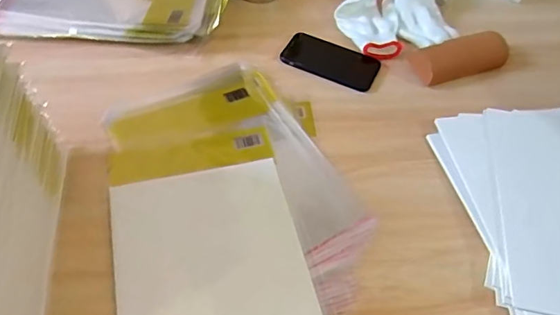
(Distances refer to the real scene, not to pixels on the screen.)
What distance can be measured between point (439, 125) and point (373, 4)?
28.7 centimetres

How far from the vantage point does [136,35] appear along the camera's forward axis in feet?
2.347

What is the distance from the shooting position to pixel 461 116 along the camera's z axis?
0.667m

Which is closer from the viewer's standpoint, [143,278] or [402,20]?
[143,278]

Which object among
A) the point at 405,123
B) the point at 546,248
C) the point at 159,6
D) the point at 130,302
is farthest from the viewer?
the point at 159,6

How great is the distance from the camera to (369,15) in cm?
81.4

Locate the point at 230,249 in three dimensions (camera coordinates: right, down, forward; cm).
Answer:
(-5.5, 10.3, 51.8)

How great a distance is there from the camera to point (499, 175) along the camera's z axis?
60.2 centimetres

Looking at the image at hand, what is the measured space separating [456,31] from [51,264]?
0.690 m

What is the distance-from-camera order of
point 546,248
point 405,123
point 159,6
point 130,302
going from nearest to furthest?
1. point 130,302
2. point 546,248
3. point 405,123
4. point 159,6

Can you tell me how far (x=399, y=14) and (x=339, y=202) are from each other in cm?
37.6

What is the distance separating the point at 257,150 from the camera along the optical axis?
62.3 centimetres

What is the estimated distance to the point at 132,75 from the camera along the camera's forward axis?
0.682m

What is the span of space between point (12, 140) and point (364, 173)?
1.355 feet

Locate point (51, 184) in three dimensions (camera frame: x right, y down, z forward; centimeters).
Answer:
(-26.2, 3.1, 52.8)

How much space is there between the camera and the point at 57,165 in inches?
21.66

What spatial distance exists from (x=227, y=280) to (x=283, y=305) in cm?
6.6

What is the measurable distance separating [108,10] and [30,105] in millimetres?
288

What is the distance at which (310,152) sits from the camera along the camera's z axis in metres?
0.627

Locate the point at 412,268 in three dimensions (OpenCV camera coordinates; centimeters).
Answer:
(15.3, 12.9, 54.1)

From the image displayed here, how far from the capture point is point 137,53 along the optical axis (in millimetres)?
708

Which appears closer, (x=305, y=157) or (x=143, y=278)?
(x=143, y=278)

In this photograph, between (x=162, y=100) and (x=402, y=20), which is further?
(x=402, y=20)
